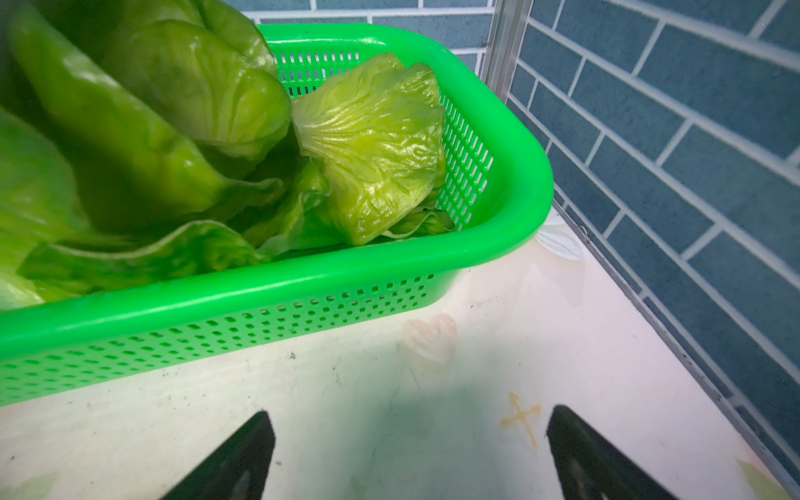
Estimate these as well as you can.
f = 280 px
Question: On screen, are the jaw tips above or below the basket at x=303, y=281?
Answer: Below.

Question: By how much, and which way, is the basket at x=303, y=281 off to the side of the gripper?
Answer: Left by 3.6 centimeters.

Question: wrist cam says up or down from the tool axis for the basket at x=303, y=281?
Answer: Up.

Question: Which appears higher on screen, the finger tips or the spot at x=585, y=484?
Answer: The finger tips.

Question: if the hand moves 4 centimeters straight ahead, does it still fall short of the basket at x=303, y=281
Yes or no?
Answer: No.

